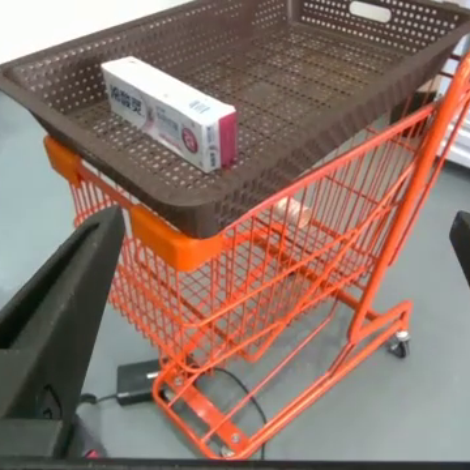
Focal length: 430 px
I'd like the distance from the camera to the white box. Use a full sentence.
The picture puts the white box at a depth of 40.9 cm.
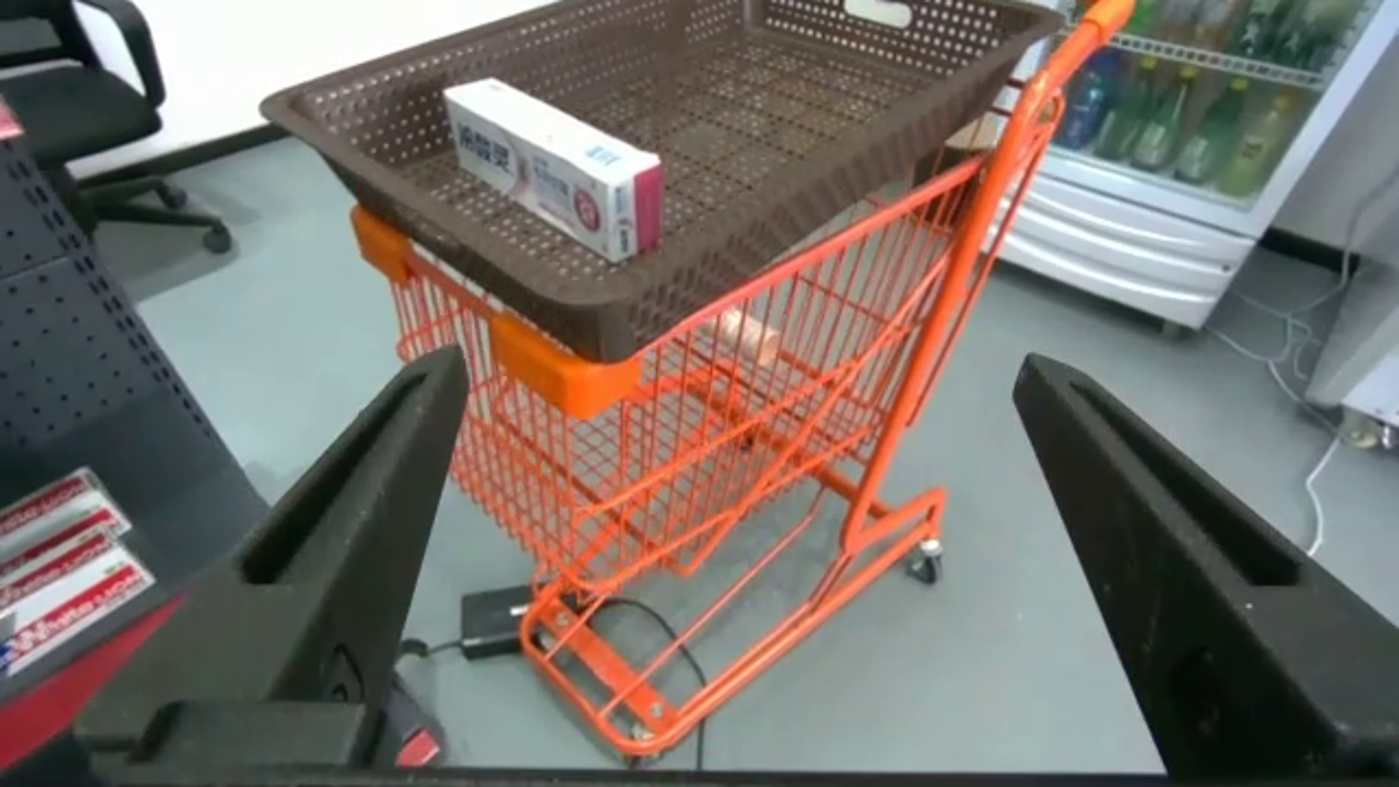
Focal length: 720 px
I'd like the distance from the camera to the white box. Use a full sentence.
The picture puts the white box at a depth of 43.2 cm.
